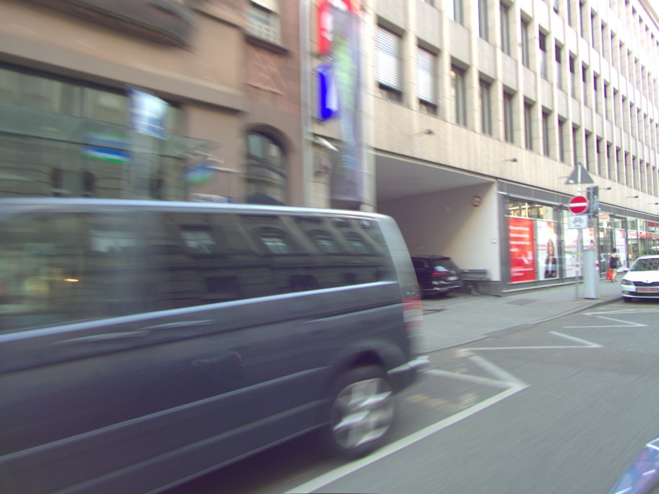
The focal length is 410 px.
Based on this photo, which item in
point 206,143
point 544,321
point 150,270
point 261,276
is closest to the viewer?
point 150,270

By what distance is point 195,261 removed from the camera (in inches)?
98.3

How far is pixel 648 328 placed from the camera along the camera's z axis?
8144 millimetres

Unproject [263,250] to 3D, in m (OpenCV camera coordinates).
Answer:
(-0.47, 0.03, 2.89)

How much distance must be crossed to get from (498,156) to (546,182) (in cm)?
407

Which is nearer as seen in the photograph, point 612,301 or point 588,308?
point 588,308

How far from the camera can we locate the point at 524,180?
15665 millimetres

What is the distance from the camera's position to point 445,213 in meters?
16.2

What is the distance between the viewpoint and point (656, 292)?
12500 mm

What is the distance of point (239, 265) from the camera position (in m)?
2.67

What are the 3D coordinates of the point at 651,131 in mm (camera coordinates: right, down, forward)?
(23053, -8002, 29080)

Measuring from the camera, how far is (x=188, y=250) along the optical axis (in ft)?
8.23

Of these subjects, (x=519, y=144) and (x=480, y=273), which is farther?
(x=519, y=144)

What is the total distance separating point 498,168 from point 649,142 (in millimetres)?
21580

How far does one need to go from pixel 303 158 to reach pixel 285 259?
6.43 m

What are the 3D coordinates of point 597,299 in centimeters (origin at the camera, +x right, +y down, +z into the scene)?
(835, 159, 1273)

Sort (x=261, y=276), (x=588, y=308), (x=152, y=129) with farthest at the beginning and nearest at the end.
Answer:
(x=588, y=308), (x=152, y=129), (x=261, y=276)

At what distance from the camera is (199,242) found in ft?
8.29

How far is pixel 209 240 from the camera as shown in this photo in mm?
2645

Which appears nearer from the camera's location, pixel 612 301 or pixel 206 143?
pixel 206 143

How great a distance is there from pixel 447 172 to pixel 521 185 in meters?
4.19

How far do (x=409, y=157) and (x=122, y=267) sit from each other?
10.0m

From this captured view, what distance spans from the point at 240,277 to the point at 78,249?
915mm
